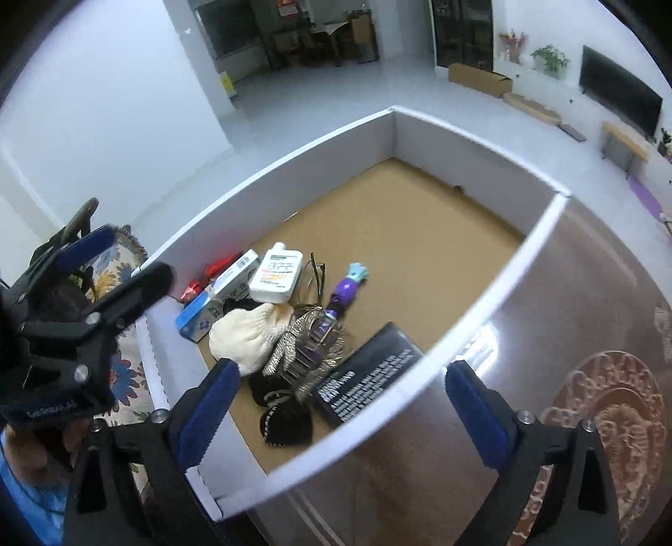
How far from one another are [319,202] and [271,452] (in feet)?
1.111

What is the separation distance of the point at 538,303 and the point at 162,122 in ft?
6.770

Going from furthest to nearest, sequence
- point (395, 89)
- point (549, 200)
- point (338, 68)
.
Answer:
point (338, 68)
point (395, 89)
point (549, 200)

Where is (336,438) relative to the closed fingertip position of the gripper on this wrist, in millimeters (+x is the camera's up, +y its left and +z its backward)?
(-56, 4, -12)

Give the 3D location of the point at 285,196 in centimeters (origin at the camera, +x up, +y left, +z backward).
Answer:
(12.7, 7.6, -33.5)

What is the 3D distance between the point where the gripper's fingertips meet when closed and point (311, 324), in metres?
0.115

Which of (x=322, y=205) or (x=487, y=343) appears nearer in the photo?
(x=487, y=343)

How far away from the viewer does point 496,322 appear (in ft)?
0.837

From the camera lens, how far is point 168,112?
1144 millimetres

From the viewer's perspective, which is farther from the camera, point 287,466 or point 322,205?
point 322,205

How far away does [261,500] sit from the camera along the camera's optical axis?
12.9 cm

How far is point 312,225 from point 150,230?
177.8 cm

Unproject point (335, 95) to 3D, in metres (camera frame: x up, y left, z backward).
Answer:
(1.944, 0.052, -2.066)

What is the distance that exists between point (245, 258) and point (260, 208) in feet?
0.272

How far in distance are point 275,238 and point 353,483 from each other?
32.7 centimetres

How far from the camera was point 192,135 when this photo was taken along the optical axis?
1393 mm

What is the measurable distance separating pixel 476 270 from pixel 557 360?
0.502 feet

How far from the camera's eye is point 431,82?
1.966m

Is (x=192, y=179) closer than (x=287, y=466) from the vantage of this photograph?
No

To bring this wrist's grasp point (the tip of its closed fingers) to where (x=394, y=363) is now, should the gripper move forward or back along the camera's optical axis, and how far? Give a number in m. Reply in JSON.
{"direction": "forward", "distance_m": 0.086}

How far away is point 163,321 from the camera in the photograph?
0.250 metres

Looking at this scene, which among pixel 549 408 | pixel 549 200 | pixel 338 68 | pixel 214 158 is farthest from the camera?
pixel 338 68

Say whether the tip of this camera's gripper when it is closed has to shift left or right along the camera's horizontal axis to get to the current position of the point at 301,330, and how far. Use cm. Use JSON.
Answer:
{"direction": "left", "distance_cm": 3.8}

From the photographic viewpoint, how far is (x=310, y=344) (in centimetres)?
23.0

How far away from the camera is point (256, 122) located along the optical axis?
6.739ft

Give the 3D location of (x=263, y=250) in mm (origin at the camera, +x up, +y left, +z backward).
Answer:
(54, 110, -353)

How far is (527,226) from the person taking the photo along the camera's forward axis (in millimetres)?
278
